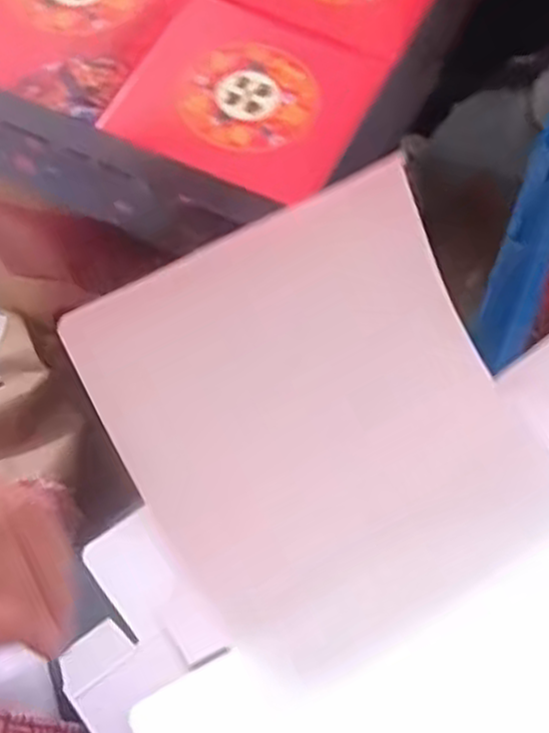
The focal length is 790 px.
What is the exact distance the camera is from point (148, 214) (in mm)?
437

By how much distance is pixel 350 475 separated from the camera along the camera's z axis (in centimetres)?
38.1

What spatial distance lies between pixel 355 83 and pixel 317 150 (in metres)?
0.050

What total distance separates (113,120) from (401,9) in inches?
7.31

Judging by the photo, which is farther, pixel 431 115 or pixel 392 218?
pixel 431 115

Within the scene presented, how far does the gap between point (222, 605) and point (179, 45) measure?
31.8cm

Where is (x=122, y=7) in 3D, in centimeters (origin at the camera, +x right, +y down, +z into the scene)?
(-9.3, -21.2, 49.1)

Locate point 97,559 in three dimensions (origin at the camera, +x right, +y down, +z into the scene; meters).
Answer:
(-0.084, 0.091, 0.361)

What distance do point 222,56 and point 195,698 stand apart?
349mm

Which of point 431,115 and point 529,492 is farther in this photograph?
point 431,115

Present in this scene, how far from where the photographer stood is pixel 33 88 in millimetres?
449

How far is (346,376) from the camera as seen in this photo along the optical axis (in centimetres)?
39.1

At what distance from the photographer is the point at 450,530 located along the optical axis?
37.3 centimetres

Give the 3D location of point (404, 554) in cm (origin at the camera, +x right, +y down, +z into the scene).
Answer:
(5.9, 8.8, 36.6)

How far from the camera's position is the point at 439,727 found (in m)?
0.317

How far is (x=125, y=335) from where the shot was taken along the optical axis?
359 millimetres

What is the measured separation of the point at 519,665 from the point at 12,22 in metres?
0.435

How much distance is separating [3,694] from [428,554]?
206mm

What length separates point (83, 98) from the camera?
45.3cm

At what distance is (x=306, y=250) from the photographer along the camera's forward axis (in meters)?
0.379
